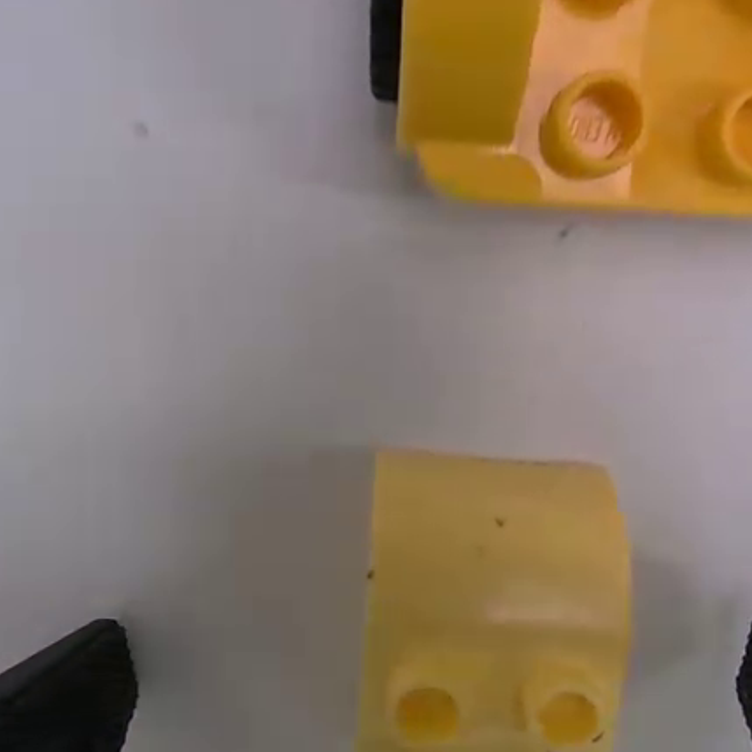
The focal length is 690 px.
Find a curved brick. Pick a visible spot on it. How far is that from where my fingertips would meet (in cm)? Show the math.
Where the fingertips would meet: pixel (439, 654), depth ≈ 9.5 cm
Curved brick: pixel (502, 540), depth ≈ 8.1 cm
Ahead = object depth - fingertip depth = 8.1 - 9.5 = -1.4 cm
Right of the fingertips ≈ 0.7 cm
Down from the fingertips ≈ -1.9 cm
Total distance = sqrt(ahead^2 + right^2 + down^2) = sqrt((-1.4)^2 + 0.7^2 + (-1.9)^2) = 2.5 cm
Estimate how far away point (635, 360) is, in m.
0.094
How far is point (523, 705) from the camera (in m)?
0.078
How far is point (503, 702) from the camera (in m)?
0.078
